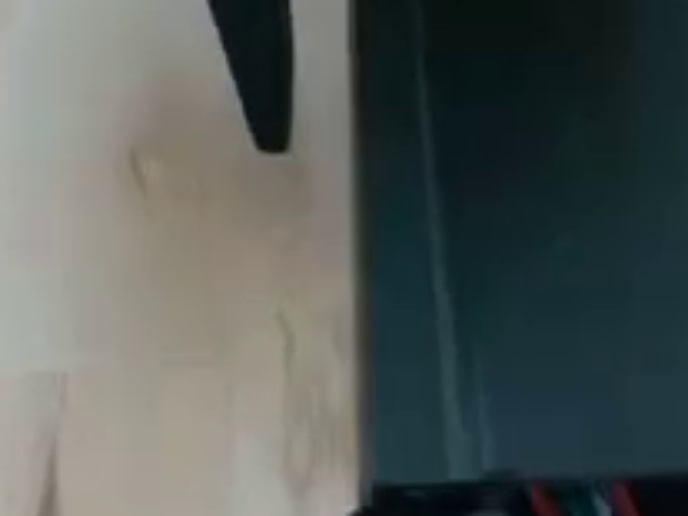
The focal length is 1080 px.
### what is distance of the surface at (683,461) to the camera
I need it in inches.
3.6 in

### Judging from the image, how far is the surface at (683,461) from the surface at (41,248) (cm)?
9.9 cm

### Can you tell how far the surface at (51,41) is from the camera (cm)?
18.3 cm

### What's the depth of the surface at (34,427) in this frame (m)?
0.141 m

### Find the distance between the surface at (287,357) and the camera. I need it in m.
0.144 m

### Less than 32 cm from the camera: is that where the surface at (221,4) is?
yes

